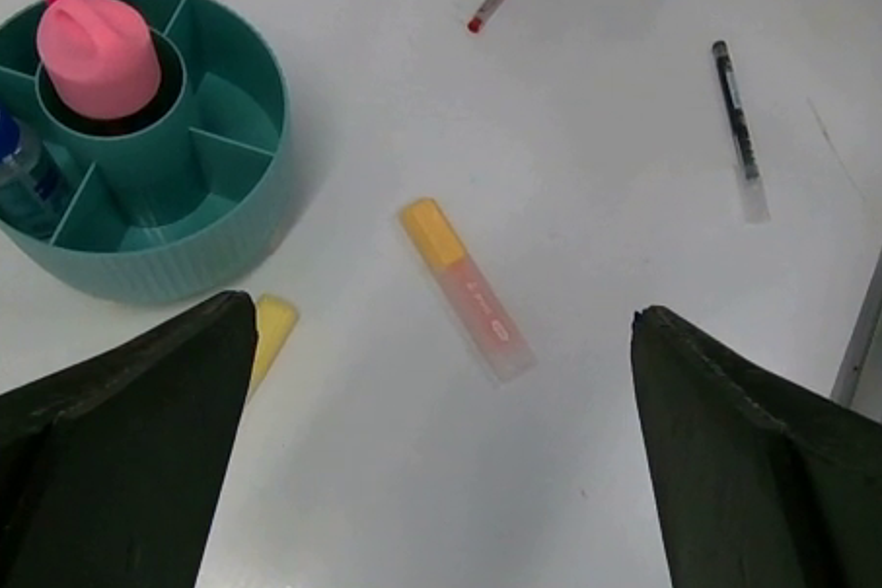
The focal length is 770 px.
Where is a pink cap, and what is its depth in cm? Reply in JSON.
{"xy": [94, 43], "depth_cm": 29.2}
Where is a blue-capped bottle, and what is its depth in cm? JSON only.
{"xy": [4, 160], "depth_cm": 31.3}
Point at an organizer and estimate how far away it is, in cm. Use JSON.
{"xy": [182, 203], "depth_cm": 39.7}
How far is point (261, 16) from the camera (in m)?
0.499
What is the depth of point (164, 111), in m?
0.343
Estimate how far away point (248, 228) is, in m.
0.372
